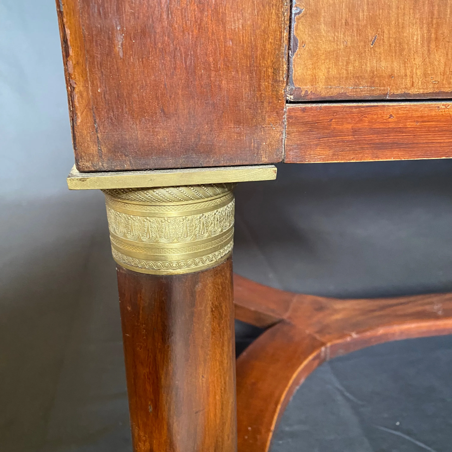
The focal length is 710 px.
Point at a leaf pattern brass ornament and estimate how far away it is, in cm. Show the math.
Pixel: (171, 228)
Endpoints: (110, 230), (233, 224)
Size in the image = √((233 − 110)² + (230 − 224)²) = 123 px
Physical size ≈ 6.2 cm
Depth = focal length × physical size / size in the image = 710 × 6.2 / 123 = 35.8 cm
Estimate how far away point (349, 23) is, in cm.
30.8
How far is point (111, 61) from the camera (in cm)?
30.2
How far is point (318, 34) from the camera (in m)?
0.31
